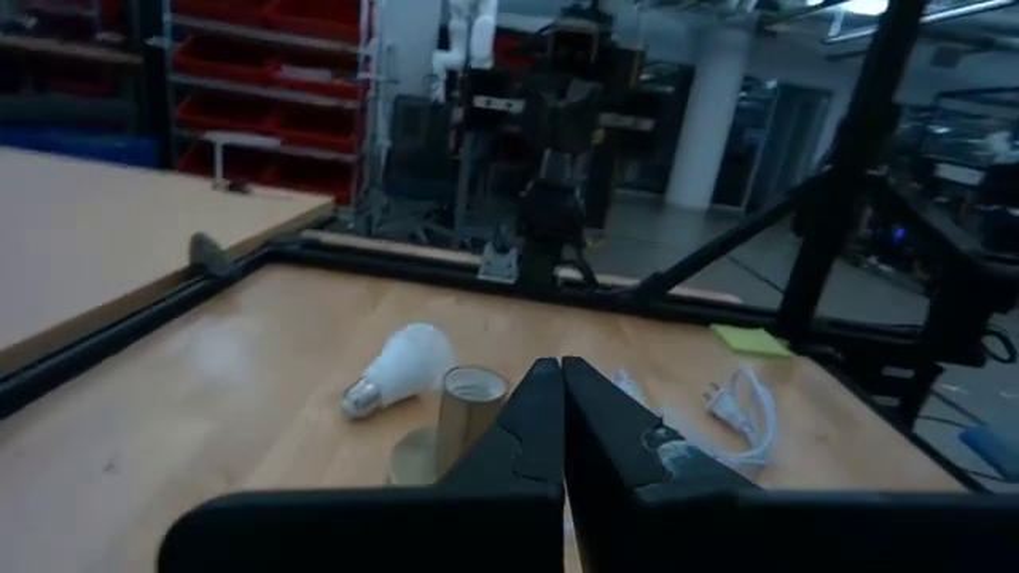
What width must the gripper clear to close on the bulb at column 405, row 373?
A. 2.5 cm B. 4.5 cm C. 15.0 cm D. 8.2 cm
B.
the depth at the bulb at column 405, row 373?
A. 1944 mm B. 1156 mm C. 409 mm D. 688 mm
C.
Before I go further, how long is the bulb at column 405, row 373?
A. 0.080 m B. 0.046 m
A.
